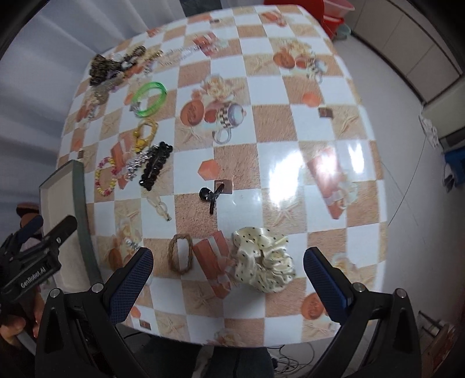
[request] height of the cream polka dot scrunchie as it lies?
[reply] around 0.048 m
